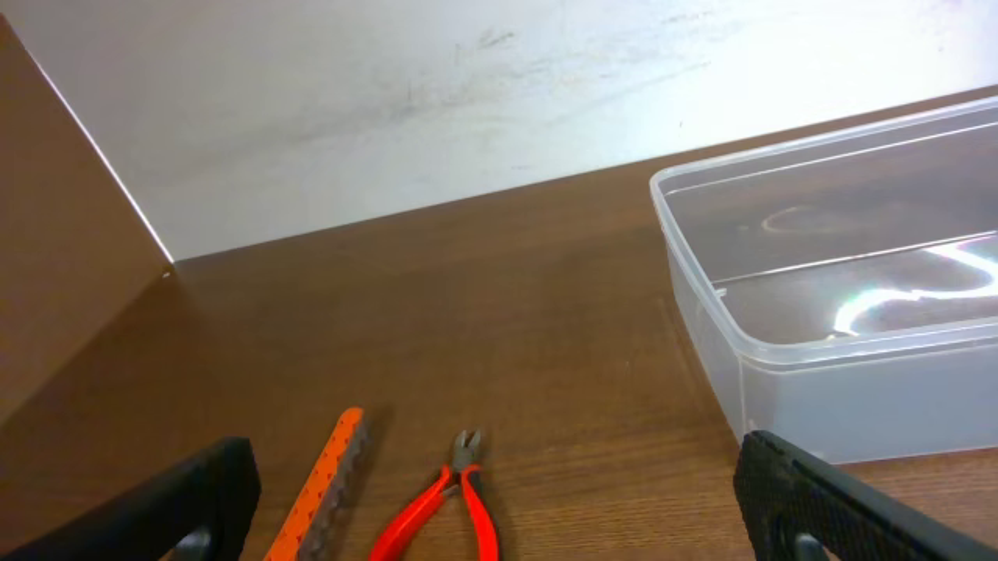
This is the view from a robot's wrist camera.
Q1. Given the wrist camera frame, should the end effector be moved up or down to point directly at the pliers? Answer in a sentence.
A1. In the camera picture, the vertical way to aim at the pliers is down.

Q2. Please estimate how far the pliers lies ahead of the gripper tips along its pointing axis. A rough figure will do. Answer in a sentence.
A2. The fingertips would come level with the pliers after a forward move of 150 mm.

Q3. Operator question: is the pliers to the gripper's left in this view? Reply YES or NO.
A3. YES

